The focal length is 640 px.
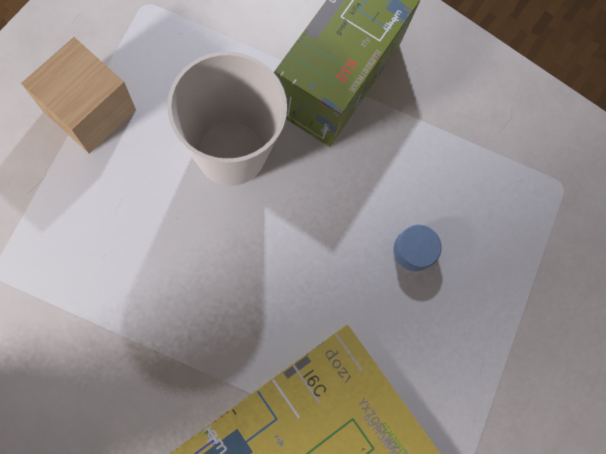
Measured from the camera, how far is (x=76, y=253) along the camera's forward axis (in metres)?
0.552

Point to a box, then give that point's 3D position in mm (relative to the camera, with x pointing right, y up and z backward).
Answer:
(340,61), at (31, 136, -528)

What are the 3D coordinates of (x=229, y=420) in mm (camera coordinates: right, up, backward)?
(-60, -158, -522)

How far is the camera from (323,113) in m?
0.535

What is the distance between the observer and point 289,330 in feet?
1.812

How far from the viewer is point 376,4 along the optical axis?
1.780 ft

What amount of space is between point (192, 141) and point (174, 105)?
0.214ft

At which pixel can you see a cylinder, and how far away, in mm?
(418, 248), 557 mm

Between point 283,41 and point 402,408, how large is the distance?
35.4 centimetres

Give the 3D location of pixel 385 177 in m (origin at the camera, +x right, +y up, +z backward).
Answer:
(0.076, 0.046, -0.591)

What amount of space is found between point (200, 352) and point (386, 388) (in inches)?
6.32

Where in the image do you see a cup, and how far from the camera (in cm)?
[227, 114], 57.3 cm

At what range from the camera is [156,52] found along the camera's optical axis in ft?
1.967

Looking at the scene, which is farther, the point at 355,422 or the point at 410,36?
the point at 410,36

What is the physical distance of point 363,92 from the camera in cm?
56.7

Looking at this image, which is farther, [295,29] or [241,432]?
[295,29]

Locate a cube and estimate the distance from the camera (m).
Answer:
[80, 95], 0.522 m

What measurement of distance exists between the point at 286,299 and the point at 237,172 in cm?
12.2

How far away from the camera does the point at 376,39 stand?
1.756 ft

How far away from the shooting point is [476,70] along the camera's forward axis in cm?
62.4
